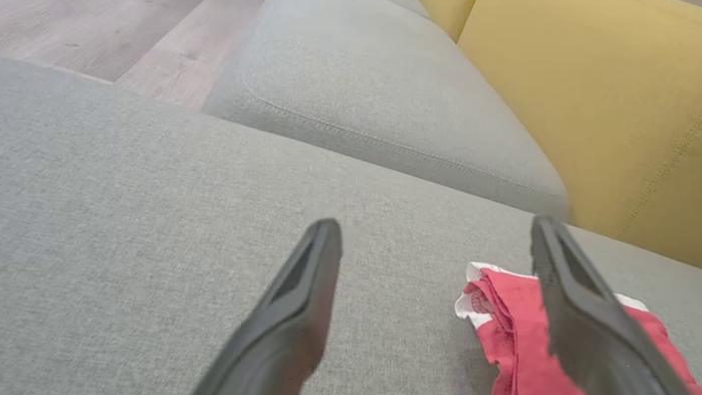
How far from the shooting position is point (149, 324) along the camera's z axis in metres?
0.247

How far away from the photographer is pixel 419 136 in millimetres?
677

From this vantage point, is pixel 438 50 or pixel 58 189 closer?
pixel 58 189

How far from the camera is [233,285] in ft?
0.924

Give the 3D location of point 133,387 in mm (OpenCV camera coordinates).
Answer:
(-90, 80, 220)

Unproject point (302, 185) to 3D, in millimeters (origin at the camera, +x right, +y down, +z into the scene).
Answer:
(-37, -10, 395)

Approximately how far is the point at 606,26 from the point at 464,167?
17.92 inches

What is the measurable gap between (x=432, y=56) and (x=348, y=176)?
696 mm

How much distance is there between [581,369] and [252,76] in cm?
64.8

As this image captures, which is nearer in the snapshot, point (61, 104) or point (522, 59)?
point (61, 104)

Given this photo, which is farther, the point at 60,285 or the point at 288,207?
the point at 288,207

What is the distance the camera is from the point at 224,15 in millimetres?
2036

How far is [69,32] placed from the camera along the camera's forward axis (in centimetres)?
139.1

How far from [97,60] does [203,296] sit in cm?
124.5

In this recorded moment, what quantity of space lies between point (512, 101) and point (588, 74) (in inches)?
10.69

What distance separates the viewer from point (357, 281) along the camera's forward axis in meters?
0.313

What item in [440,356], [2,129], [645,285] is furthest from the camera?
[645,285]

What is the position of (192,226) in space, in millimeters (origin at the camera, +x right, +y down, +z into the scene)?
(-94, 17, 312)

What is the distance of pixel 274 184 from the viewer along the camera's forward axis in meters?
0.384

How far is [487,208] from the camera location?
481mm

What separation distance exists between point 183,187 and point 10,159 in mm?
97

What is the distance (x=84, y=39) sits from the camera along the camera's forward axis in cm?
139.5

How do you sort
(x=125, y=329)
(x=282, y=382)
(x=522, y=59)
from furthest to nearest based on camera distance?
(x=522, y=59) → (x=125, y=329) → (x=282, y=382)
